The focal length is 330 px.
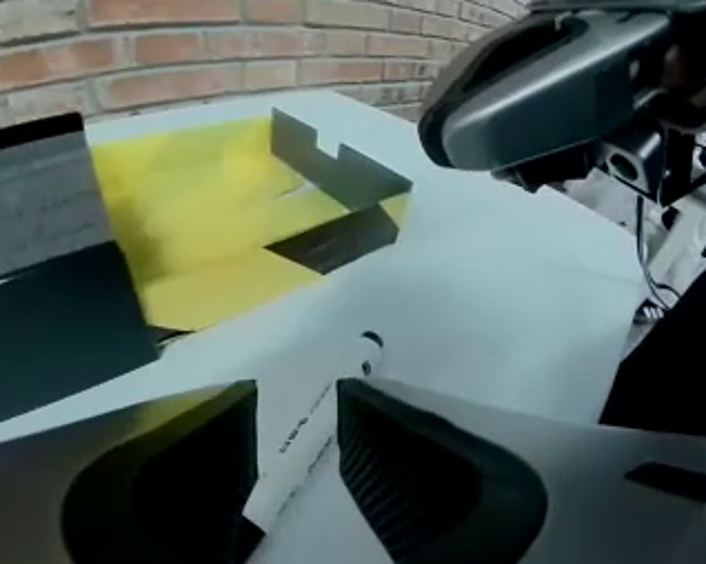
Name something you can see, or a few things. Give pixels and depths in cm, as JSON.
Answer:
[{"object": "yellow tray", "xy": [218, 212], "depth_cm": 24.9}, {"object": "pen", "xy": [318, 420], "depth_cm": 15.5}]

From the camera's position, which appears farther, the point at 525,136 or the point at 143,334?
the point at 143,334

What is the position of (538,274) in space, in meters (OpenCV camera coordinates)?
(0.152, -0.003, 0.265)

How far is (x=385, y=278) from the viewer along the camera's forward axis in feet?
0.77

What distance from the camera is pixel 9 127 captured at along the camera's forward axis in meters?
0.16

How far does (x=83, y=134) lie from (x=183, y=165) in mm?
101

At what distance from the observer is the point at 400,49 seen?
679 millimetres

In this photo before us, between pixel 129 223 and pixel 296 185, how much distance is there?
5.97 inches

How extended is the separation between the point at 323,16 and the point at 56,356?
0.65 meters

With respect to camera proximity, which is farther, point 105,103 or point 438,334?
point 105,103

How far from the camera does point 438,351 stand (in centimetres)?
19.7

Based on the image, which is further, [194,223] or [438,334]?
[194,223]

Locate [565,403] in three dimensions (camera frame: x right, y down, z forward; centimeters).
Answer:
(12.2, 7.2, 18.2)

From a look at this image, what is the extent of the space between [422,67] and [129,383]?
927mm

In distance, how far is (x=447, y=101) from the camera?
108 mm

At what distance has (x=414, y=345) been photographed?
0.651 feet

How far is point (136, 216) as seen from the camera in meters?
0.22

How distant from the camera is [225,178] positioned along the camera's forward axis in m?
0.29
